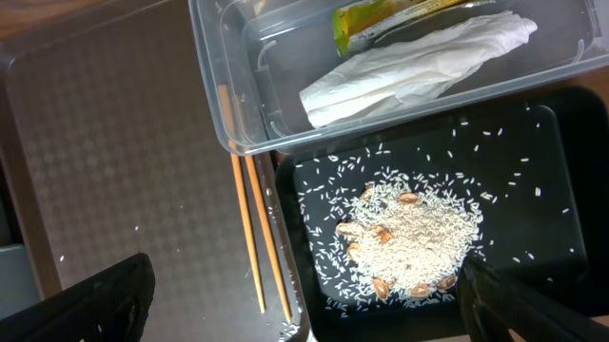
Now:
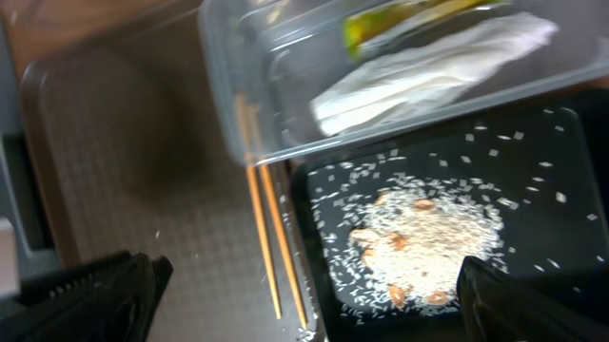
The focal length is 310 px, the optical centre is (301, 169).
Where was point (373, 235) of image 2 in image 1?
[359, 228]
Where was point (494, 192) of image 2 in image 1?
[476, 186]
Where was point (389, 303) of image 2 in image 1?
[373, 296]
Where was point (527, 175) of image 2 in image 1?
[508, 170]
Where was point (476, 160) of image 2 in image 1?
[460, 155]
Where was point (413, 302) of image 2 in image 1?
[397, 294]
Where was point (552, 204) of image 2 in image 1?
[530, 199]
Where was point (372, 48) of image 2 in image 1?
[361, 41]
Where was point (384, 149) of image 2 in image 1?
[371, 143]
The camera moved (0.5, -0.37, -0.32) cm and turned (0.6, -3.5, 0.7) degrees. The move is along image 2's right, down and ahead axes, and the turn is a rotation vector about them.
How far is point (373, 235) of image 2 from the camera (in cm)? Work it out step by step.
Same point in image 1: (359, 228)
Lens distortion: small
Without the rotation = (359, 228) rotated by (-0.6, 3.5, -0.7) degrees = (380, 231)
Shift in x = 380 - 373 = 7 px, too small to triangulate
Depth by eye ≈ 30.2 cm
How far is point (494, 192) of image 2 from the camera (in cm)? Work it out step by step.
Same point in image 1: (476, 186)
Lens distortion: small
Without the rotation = (476, 186) rotated by (-0.6, 3.5, -0.7) degrees = (502, 188)
Shift in x = 502 - 494 = 8 px, too small to triangulate
Depth by eye ≈ 28.0 cm
